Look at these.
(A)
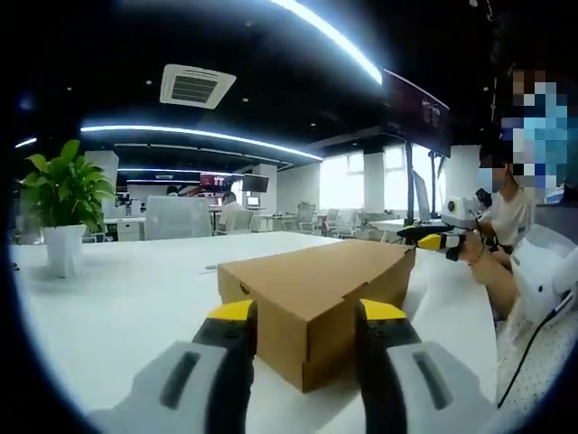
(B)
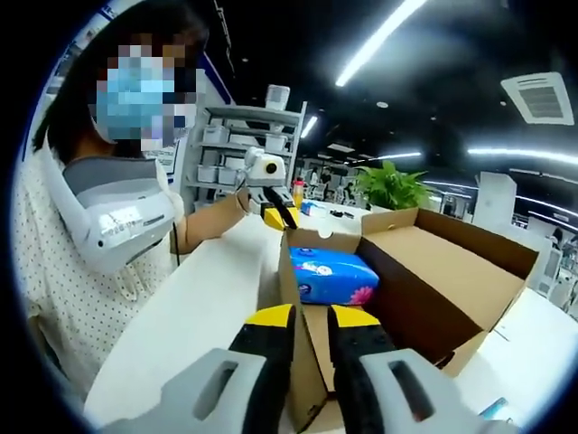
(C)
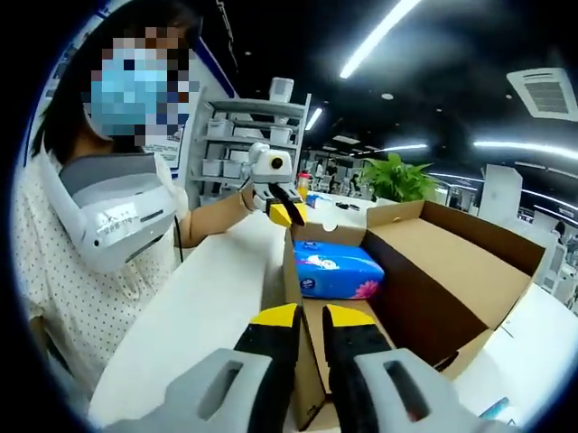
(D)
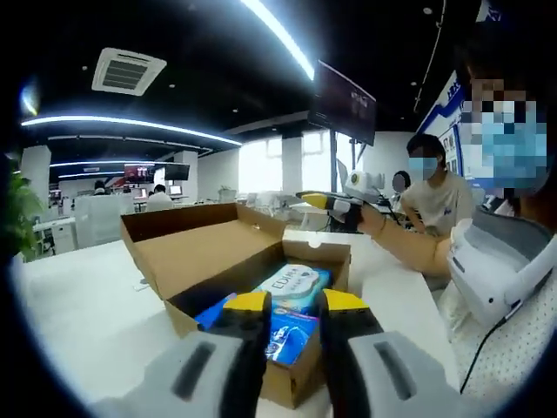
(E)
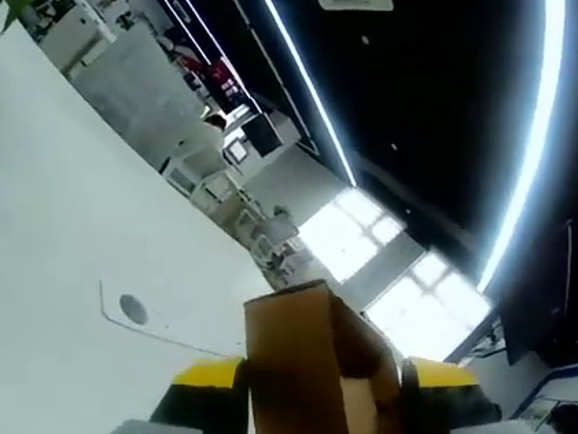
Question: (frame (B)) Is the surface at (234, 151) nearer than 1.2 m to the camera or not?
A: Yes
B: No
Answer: B: No

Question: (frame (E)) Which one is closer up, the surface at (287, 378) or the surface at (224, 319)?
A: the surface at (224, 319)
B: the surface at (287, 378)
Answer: B: the surface at (287, 378)

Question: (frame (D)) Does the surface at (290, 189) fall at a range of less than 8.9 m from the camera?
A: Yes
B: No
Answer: A: Yes

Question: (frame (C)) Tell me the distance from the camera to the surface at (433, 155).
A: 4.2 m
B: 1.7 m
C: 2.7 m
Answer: A: 4.2 m

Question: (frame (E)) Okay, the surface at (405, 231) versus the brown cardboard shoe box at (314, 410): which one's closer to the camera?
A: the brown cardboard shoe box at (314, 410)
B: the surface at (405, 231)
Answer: A: the brown cardboard shoe box at (314, 410)

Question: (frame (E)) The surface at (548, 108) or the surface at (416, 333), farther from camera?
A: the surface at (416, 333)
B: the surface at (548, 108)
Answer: A: the surface at (416, 333)

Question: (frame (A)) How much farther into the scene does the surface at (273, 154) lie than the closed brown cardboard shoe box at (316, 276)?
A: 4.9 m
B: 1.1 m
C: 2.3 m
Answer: A: 4.9 m

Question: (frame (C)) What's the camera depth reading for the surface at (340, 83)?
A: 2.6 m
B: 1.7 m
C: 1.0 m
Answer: A: 2.6 m

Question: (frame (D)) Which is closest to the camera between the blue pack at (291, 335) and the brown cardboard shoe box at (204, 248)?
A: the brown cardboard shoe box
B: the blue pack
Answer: B: the blue pack

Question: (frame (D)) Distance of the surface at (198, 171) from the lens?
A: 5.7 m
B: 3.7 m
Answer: A: 5.7 m

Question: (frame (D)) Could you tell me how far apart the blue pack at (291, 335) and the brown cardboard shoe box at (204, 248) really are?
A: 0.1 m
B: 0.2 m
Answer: B: 0.2 m

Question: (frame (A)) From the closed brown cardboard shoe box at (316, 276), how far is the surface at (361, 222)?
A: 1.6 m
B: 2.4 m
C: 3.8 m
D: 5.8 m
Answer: C: 3.8 m

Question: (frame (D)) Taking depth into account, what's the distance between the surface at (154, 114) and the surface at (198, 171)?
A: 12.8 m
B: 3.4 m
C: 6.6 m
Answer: B: 3.4 m

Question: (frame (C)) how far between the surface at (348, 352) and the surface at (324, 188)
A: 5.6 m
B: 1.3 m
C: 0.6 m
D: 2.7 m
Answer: A: 5.6 m

